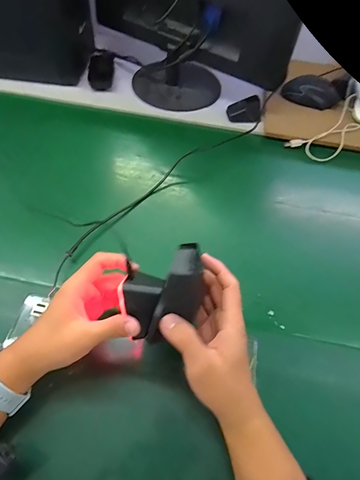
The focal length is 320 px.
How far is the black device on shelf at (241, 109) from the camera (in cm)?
63.3
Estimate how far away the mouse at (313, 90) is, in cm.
66.8
